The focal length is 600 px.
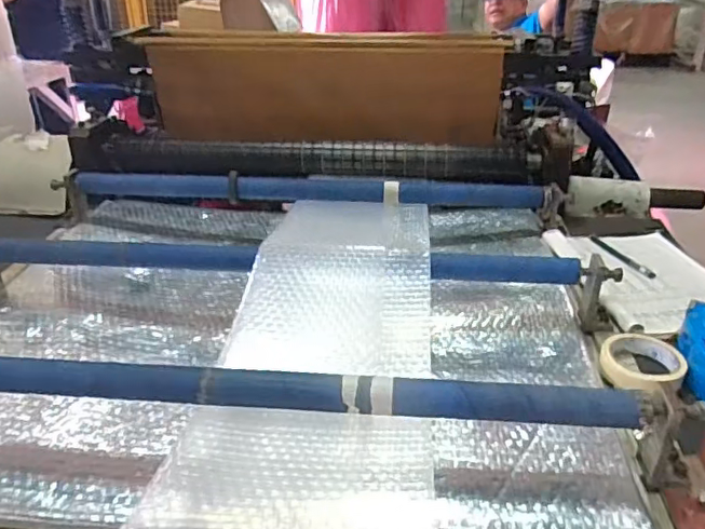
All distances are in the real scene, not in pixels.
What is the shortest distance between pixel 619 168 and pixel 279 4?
5.937ft

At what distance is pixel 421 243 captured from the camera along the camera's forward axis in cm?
83.2

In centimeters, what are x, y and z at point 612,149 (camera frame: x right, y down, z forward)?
(52.6, -23.2, 119.9)

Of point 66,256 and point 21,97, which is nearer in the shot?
point 66,256

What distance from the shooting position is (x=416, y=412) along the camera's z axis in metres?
0.560

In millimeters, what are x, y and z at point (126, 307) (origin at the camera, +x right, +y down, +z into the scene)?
(-325, 62, 874)

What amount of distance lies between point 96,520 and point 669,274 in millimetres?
832

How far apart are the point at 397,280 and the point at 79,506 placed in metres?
0.413

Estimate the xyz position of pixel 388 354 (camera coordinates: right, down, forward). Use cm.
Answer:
(3.8, 9.6, 63.9)

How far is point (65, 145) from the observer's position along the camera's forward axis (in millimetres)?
1194

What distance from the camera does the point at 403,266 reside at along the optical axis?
76.6cm

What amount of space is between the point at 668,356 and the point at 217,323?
1.929 feet

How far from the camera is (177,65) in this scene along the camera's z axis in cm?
144.9

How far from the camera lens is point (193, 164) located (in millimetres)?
1222

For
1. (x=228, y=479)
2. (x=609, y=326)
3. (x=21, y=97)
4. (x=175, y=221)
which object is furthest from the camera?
(x=21, y=97)

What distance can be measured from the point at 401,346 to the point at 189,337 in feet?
1.035

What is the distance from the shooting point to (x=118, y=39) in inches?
49.24

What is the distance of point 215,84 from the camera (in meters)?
1.477

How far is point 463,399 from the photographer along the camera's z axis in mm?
561

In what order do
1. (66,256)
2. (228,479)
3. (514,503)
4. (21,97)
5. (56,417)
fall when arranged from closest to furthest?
1. (228,479)
2. (514,503)
3. (56,417)
4. (66,256)
5. (21,97)

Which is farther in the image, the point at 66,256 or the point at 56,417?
the point at 66,256

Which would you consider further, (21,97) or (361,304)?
(21,97)

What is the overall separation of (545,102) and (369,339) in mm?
745
